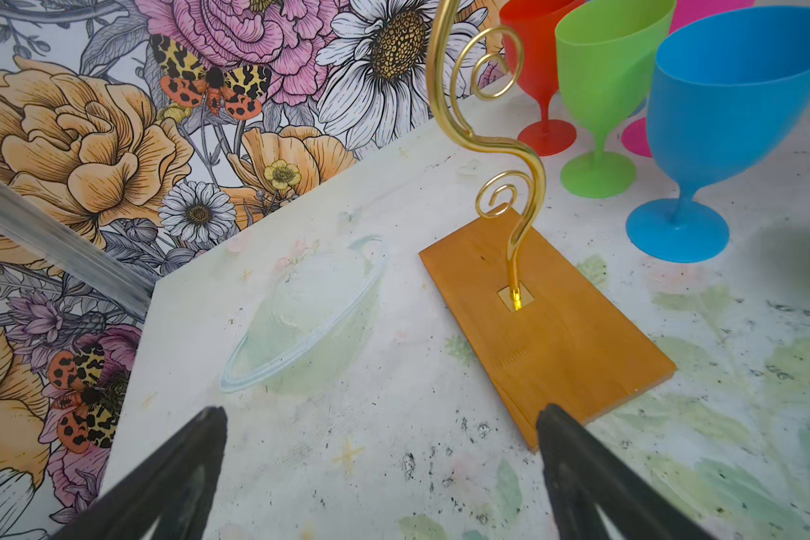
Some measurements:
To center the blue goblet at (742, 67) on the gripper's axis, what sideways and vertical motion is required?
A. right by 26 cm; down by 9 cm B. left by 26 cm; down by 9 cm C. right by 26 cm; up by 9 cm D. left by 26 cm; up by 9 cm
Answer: C
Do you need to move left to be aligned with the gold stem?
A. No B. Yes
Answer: A
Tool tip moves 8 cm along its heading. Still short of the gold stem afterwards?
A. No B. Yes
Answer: B
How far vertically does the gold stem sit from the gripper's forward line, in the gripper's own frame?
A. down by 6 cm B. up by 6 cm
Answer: B
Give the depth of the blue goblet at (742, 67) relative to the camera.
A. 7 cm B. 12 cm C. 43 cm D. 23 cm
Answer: D
